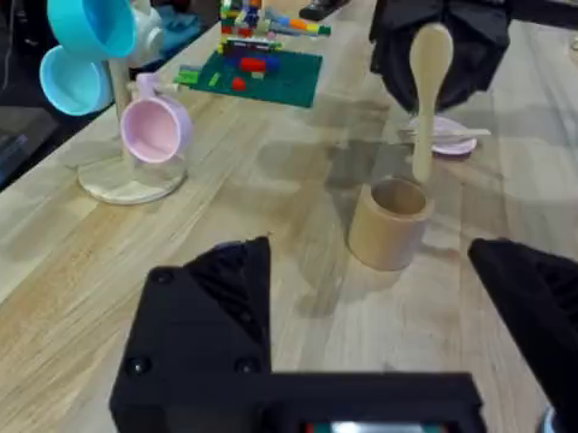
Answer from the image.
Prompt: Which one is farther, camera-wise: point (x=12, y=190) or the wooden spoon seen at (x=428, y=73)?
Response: point (x=12, y=190)

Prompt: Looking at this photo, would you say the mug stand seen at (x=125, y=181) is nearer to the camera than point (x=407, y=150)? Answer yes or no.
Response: yes

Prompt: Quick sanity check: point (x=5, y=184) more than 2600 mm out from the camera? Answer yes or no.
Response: no

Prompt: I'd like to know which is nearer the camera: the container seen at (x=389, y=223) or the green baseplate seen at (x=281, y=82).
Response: the container

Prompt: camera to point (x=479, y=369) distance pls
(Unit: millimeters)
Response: 311 mm

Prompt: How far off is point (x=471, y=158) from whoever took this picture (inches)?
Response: 20.3 in

